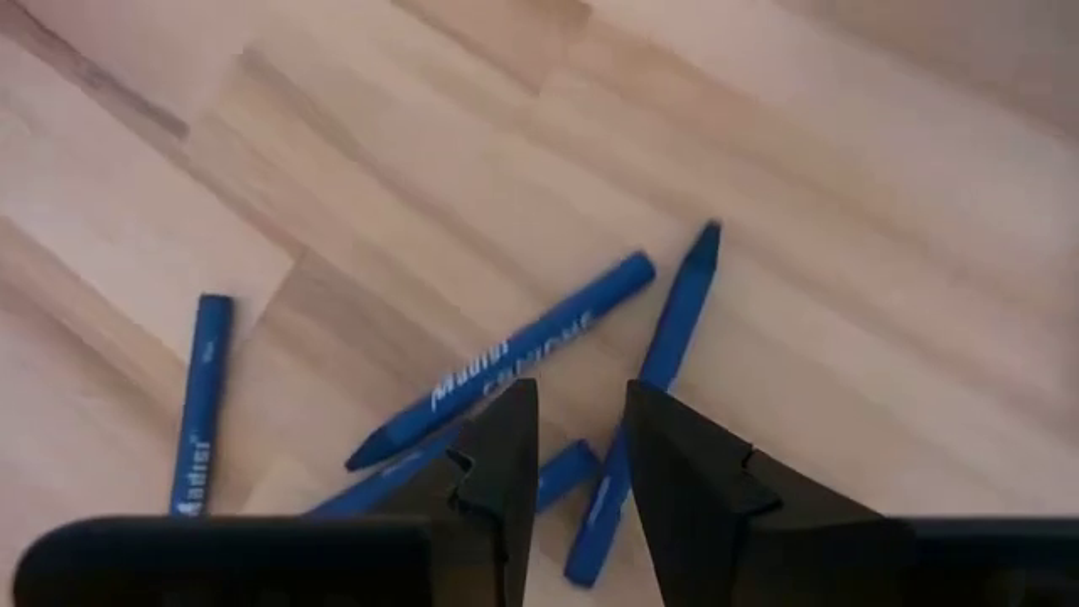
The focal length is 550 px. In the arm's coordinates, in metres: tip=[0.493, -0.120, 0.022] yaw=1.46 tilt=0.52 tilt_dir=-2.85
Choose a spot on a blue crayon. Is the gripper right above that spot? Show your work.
Blue crayon: at (189, 498)
Going straight down, the gripper lands at: (598, 394)
Error right in the image ≈ -0.105 m
Error up in the image ≈ -0.028 m
Image right, in the arm's axes = (cos(yaw), sin(yaw)) = (cos(1.46), sin(1.46)) = (0.111, 0.994)
Image up, in the arm's axes = (-sin(yaw), cos(yaw)) = (-0.994, 0.111)
Move = error right × image right + error up × image up = -0.105 × (0.111, 0.994) + (-0.028) × (-0.994, 0.111) = (0.016, -0.107) m
Goal = tip + move = (0.493, -0.120) + (0.016, -0.107) = (0.509, -0.227) m
Distance to move = √(0.016² + (-0.107)²) = 0.108 m
Lined up (within 0.02 m)? 0.108 ≥ 0.02, so no
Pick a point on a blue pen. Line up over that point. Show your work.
Blue pen: at (585, 306)
Going straight down, the gripper lands at: (598, 394)
Error right in the image ≈ -0.002 m
Error up in the image ≈ 0.021 m
Image right, in the arm's axes = (cos(yaw), sin(yaw)) = (cos(1.46), sin(1.46)) = (0.111, 0.994)
Image up, in the arm's axes = (-sin(yaw), cos(yaw)) = (-0.994, 0.111)
Move = error right × image right + error up × image up = -0.002 × (0.111, 0.994) + 0.021 × (-0.994, 0.111) = (-0.021, 0.000) m
Goal = tip + move = (0.493, -0.120) + (-0.021, 0.000) = (0.472, -0.120) m
Distance to move = √((-0.021)² + 0.000²) = 0.021 m
Lined up already (within 0.02 m)? 0.021 ≥ 0.02, so no
